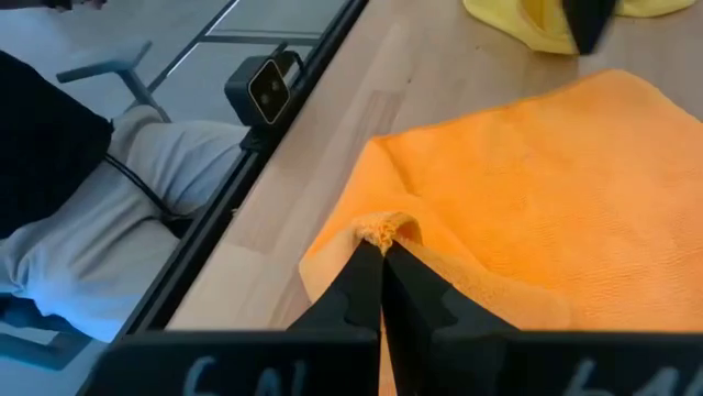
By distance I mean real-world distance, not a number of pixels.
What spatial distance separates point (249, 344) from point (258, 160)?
0.290 metres

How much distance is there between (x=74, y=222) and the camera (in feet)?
1.936

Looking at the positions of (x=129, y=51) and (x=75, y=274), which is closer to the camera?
(x=75, y=274)

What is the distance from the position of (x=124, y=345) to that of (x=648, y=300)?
0.241m

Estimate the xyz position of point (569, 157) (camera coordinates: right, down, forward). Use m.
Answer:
(0.153, -0.028, 0.250)

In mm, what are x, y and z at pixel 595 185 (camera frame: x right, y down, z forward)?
(161, -8, 234)

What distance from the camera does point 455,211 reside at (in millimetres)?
244

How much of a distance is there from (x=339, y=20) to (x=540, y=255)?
338 mm

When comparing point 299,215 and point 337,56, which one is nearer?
point 299,215

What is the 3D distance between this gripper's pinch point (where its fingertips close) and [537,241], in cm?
15.3

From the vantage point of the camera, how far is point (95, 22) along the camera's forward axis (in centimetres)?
267.7

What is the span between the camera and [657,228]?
0.210 m

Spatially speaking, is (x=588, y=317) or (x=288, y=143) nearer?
(x=588, y=317)

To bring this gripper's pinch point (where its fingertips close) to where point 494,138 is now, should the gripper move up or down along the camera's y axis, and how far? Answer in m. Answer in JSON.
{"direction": "up", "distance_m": 0.064}

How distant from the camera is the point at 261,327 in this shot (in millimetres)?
228

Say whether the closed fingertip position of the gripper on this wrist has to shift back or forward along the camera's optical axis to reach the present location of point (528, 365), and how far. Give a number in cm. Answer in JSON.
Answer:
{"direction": "back", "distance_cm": 7.4}

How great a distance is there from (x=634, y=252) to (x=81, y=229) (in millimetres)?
719

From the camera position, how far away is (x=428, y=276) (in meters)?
0.078

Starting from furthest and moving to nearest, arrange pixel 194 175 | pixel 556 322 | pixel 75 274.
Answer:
1. pixel 194 175
2. pixel 75 274
3. pixel 556 322

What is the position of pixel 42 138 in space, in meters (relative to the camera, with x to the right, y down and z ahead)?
(-0.514, -0.099, 0.587)

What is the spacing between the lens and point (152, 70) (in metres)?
2.055

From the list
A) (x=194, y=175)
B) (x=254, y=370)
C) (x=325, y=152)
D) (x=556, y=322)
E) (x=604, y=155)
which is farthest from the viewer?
(x=194, y=175)

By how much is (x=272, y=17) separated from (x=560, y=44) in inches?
84.77

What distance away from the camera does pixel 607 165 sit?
24.0 centimetres

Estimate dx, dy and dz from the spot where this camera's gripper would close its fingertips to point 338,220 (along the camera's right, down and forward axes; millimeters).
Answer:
(-19, -3, 137)

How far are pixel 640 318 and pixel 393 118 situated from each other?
8.49 inches

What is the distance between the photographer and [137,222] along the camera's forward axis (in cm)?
63.3
